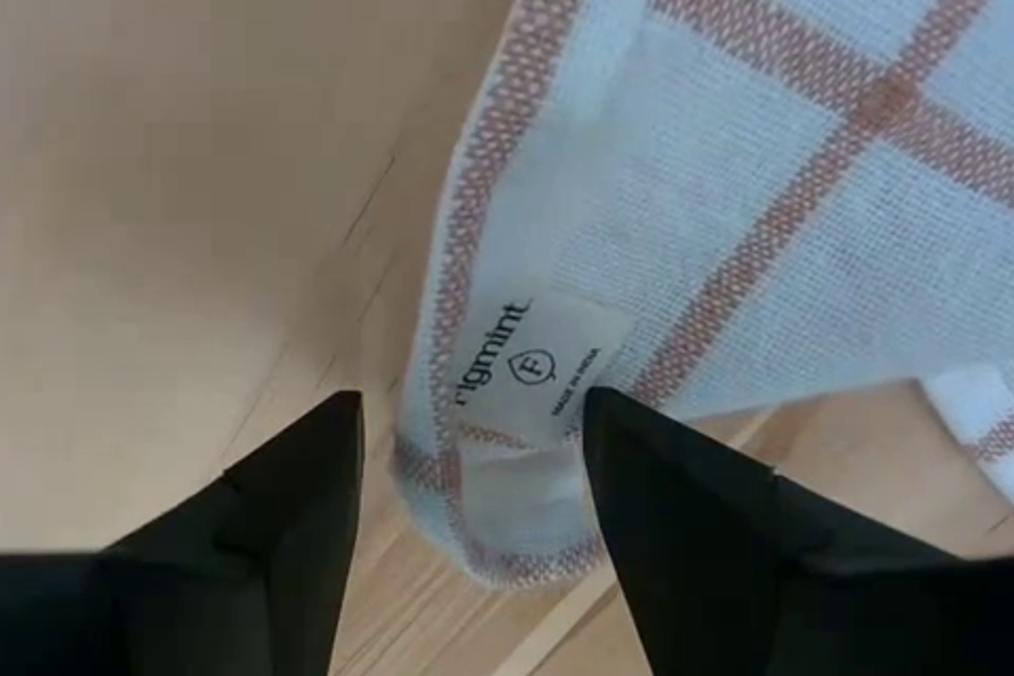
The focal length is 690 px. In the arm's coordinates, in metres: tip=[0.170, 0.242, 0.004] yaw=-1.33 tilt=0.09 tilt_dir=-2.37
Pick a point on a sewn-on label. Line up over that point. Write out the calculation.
Sewn-on label: pixel (543, 339)
Going straight down, the gripper lands at: (477, 403)
Error right in the image ≈ 0.010 m
Error up in the image ≈ 0.012 m
Image right, in the arm's axes = (cos(yaw), sin(yaw)) = (cos(-1.33), sin(-1.33)) = (0.238, -0.971)
Image up, in the arm's axes = (-sin(yaw), cos(yaw)) = (0.971, 0.238)
Move = error right · image right + error up · image up = 0.010 · (0.238, -0.971) + 0.012 · (0.971, 0.238) = (0.014, -0.007) m
Goal = tip + move = (0.170, 0.242) + (0.014, -0.007) = (0.184, 0.235) m
Length of the move = √(0.014² + (-0.007)²) = 0.016 m
Lined up already (within 0.02 m)? 0.016 < 0.02, so yes
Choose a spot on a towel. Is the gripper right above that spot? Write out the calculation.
Towel: pixel (763, 208)
Going straight down, the gripper lands at: (477, 403)
Error right in the image ≈ 0.043 m
Error up in the image ≈ 0.033 m
Image right, in the arm's axes = (cos(yaw), sin(yaw)) = (cos(-1.33), sin(-1.33)) = (0.238, -0.971)
Image up, in the arm's axes = (-sin(yaw), cos(yaw)) = (0.971, 0.238)
Move = error right · image right + error up · image up = 0.043 · (0.238, -0.971) + 0.033 · (0.971, 0.238) = (0.042, -0.034) m
Goal = tip + move = (0.170, 0.242) + (0.042, -0.034) = (0.212, 0.208) m
Length of the move = √(0.042² + (-0.034)²) = 0.054 m
Lined up (within 0.02 m)? 0.054 ≥ 0.02, so no
